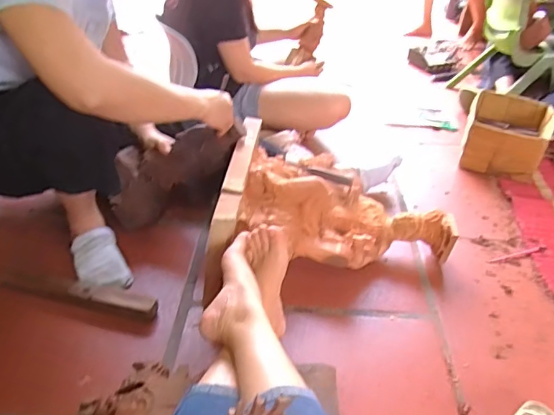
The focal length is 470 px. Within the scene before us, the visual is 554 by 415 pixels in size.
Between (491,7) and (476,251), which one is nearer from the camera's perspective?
(476,251)

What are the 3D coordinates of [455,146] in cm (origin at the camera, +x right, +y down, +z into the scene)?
(60.8, -20.9, 157.0)

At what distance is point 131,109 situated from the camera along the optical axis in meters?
0.79

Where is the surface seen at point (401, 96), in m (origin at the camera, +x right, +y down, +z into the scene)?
(0.504, -0.449, 1.874)

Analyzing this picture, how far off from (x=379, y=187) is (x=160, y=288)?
672 millimetres

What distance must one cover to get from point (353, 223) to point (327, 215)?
61mm

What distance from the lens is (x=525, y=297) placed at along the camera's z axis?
1.01 meters

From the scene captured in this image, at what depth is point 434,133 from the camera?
64.44 inches

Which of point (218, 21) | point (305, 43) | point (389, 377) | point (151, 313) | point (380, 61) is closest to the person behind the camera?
point (389, 377)

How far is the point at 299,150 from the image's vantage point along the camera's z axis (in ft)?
4.53

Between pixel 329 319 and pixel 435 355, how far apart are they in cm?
21.3

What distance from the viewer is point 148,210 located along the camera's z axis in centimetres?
112.1

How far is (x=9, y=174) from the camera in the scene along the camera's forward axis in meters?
0.86

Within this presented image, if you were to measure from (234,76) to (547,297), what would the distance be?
1.04m

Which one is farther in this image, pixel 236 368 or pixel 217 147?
pixel 217 147

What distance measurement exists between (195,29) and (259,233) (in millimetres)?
814

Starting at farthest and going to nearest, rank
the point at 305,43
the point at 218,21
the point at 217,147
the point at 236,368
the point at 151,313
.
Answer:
the point at 305,43 > the point at 218,21 > the point at 217,147 > the point at 151,313 > the point at 236,368

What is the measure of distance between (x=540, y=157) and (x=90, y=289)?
3.986 ft

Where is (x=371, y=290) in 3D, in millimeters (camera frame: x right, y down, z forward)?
(206, 180, 1017)

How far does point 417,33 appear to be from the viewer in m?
2.51

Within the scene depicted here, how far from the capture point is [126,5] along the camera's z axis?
2.14m

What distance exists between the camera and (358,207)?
3.476 feet

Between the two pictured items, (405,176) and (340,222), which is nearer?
(340,222)
